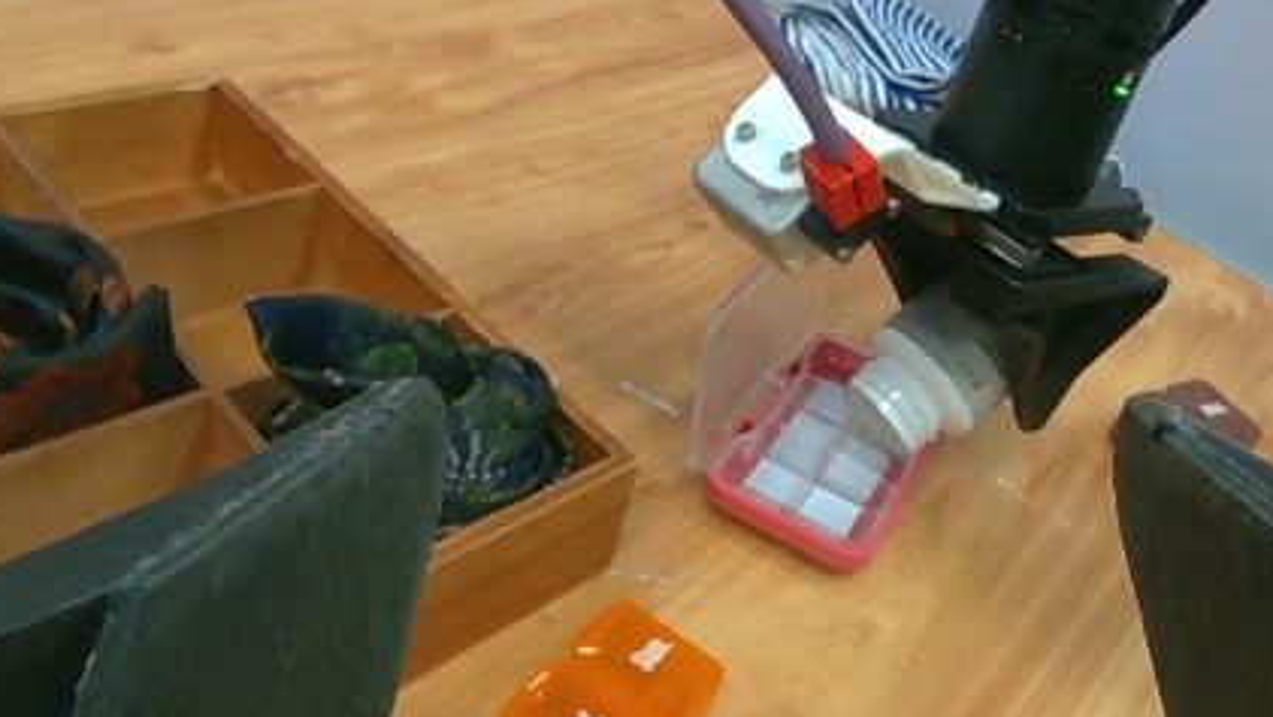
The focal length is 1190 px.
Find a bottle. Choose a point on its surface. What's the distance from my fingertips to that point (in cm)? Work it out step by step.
Where the fingertips would meet: pixel (768, 418), depth ≈ 14.9 cm
Bottle: pixel (932, 379), depth ≈ 42.2 cm
Ahead = object depth − fingertip depth = 42.2 − 14.9 = 27.3 cm
Right of the fingertips ≈ 5.7 cm
Down from the fingertips ≈ 2.0 cm
Straight-line distance = √(ahead² + right² + down²) = √(27.3² + 5.7² + 2.0²) = 28.0 cm
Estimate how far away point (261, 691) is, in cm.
10.0
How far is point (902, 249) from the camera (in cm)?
43.1
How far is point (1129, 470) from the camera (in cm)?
14.4
